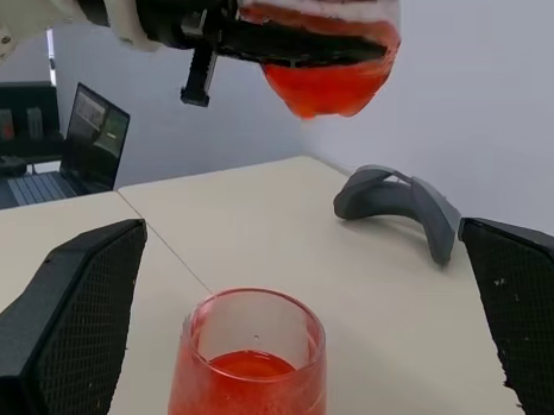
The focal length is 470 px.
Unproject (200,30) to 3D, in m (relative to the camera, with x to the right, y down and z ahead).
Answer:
(-0.036, -0.083, 0.214)

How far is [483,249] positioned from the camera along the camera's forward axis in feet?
0.31

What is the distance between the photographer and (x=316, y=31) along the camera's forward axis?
0.692 feet

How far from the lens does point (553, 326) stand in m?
0.07

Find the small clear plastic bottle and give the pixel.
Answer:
(322, 17)

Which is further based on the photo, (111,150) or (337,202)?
(111,150)

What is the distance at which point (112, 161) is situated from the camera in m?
0.91

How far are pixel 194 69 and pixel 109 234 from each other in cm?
16.9

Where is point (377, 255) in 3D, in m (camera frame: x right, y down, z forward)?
(0.128, 0.061, 0.610)

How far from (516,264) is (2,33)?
0.836ft

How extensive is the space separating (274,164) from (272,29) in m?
0.66

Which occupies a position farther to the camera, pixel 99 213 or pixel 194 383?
pixel 99 213

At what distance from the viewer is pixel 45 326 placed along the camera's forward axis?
0.198ft

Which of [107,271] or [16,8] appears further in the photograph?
[16,8]

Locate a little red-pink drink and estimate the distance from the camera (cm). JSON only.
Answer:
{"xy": [328, 85], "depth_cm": 23.3}

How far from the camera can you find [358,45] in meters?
0.21

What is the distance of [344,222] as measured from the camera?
0.68 m

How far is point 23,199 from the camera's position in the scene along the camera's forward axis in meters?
0.89

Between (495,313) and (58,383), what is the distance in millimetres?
77
